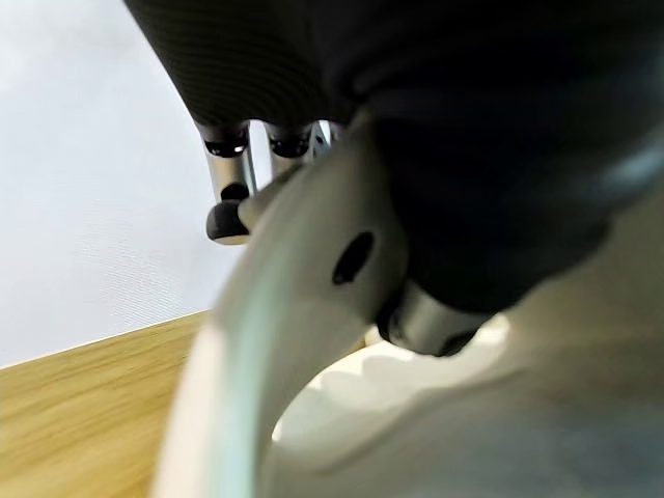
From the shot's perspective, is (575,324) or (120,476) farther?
(575,324)

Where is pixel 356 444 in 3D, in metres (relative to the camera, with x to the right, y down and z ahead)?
(0.006, 0.059, 0.109)

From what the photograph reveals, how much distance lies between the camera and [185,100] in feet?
0.257

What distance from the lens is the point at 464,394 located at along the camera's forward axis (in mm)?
133

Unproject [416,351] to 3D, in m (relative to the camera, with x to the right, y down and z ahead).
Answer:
(0.021, 0.023, 0.088)

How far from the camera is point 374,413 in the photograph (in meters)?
0.122

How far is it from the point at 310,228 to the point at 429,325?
0.040 meters

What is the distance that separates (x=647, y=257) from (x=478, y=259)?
0.252ft

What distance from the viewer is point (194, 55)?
6.2cm

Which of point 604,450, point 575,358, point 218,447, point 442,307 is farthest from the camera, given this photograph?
point 575,358

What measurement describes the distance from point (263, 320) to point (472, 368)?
0.116 meters

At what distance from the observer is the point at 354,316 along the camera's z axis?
0.084 m

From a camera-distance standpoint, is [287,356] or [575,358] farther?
[575,358]

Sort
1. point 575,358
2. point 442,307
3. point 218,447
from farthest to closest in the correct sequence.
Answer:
point 575,358 → point 442,307 → point 218,447

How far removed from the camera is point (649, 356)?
10.8 cm

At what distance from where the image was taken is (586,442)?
0.115m

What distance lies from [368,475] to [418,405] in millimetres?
36

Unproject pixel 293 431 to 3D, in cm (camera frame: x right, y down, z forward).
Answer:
(-1.6, 5.6, 11.1)

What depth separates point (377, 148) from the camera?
58mm

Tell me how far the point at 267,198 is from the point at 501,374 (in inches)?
4.81

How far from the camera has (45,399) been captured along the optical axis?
88 mm

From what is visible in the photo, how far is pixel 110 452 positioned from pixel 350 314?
7.8cm

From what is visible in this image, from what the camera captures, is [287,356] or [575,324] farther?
[575,324]
